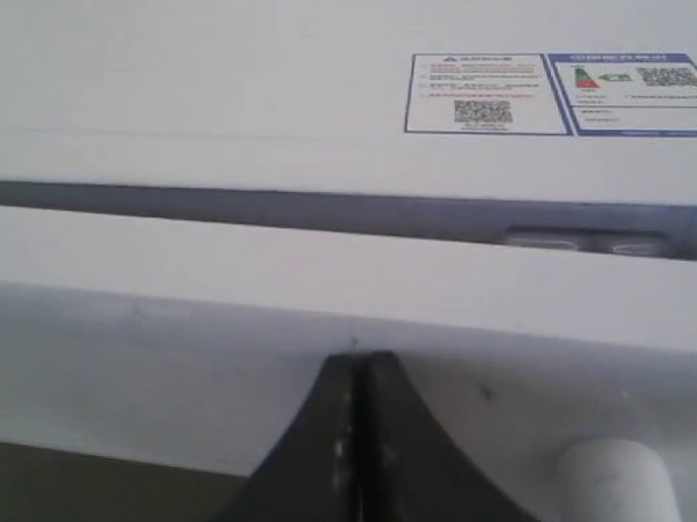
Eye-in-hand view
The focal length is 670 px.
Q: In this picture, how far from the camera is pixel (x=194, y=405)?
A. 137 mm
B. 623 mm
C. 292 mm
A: A
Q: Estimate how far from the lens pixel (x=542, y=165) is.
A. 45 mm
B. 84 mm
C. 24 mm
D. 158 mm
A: D
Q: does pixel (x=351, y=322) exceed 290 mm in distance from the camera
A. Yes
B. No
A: B
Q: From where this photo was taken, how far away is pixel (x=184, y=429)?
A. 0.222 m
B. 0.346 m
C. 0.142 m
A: C
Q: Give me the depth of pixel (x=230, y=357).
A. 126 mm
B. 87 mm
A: A
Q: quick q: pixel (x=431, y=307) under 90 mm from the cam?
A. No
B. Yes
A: A
